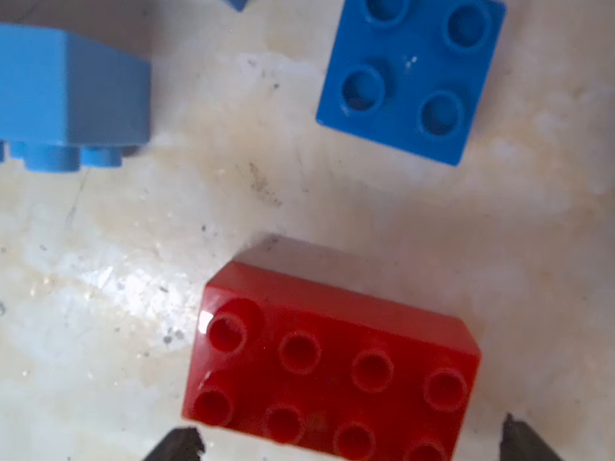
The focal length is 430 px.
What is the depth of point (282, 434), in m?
0.09
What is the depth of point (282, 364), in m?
0.09
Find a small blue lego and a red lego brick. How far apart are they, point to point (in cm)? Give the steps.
Small blue lego: pixel (418, 34), depth ≈ 8.6 cm
Red lego brick: pixel (333, 371), depth ≈ 9.2 cm
Difference across the image ≈ 6.7 cm
Depth difference = 9.2 - 8.6 = 0.6 cm
Straight-line distance = √(difference across the image² + depth difference²) = √(6.7² + 0.6²) = 6.7 cm
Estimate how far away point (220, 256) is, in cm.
11.4
